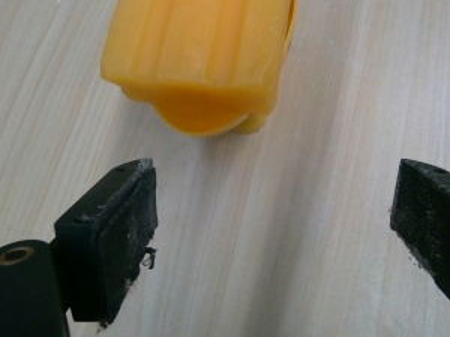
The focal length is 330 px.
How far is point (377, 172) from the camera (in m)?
0.189
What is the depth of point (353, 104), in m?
0.201
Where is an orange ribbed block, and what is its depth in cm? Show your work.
Position in the image: (200, 32)
Opposite edges: (102, 56), (284, 56)
Span in pixels = 284 − 102 = 182 px
Real span ≈ 7.2 cm
Distance from the camera = focal length × real span / span in pixels = 330 × 7.2 / 182 = 13.1 cm
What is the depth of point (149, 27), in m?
0.130
